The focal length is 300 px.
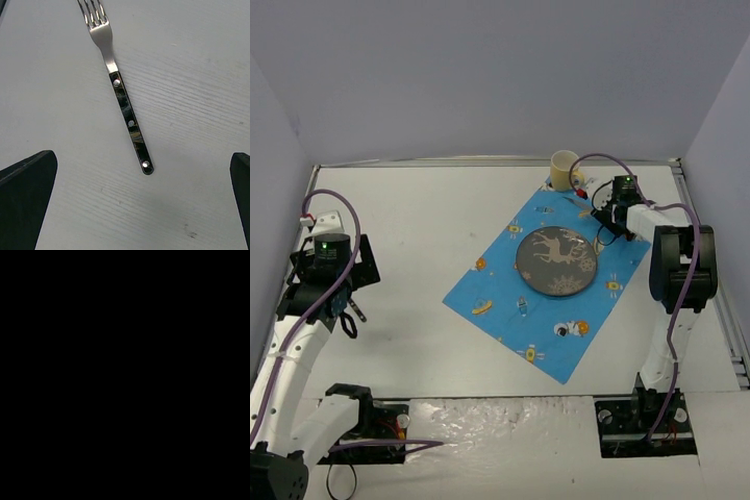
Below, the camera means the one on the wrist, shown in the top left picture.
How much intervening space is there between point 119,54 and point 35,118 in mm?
118

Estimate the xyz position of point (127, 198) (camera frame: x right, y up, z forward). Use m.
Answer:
(0.003, -0.079, 0.321)

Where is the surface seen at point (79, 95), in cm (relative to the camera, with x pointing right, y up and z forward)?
(-4.9, 3.3, 33.4)

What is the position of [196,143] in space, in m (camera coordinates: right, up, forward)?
(0.077, -0.019, 0.310)

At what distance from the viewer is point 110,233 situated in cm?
32.3

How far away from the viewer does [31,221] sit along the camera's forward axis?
0.411 feet

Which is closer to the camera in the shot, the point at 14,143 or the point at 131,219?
the point at 131,219

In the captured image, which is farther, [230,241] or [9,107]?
[9,107]

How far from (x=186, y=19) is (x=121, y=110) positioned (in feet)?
0.401

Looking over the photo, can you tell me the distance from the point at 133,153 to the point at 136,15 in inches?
5.99

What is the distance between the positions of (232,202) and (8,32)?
0.313m

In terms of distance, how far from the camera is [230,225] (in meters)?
0.302

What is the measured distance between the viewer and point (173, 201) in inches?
12.31

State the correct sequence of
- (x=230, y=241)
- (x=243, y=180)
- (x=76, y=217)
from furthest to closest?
(x=76, y=217), (x=230, y=241), (x=243, y=180)

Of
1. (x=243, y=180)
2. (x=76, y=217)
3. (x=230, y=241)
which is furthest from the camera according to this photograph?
(x=76, y=217)

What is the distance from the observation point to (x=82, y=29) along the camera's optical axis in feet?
1.101

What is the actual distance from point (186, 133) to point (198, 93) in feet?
0.150

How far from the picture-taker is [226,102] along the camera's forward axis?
306 mm

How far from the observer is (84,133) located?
0.331m

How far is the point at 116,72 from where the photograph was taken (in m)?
0.319

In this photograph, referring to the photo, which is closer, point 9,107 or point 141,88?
point 141,88

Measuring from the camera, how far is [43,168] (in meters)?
0.138

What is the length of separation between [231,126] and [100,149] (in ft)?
0.473
